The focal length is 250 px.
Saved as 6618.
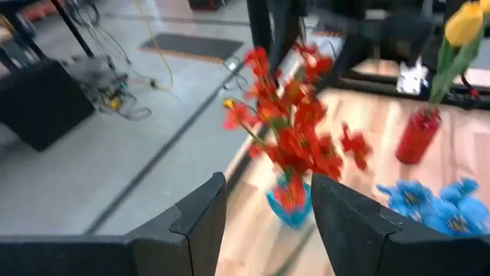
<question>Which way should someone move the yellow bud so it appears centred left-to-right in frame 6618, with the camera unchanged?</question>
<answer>Left</answer>
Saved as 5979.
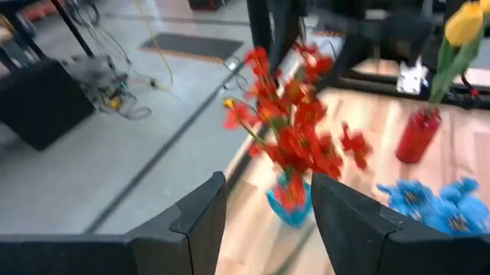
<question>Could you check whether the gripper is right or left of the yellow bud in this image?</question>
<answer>Left</answer>
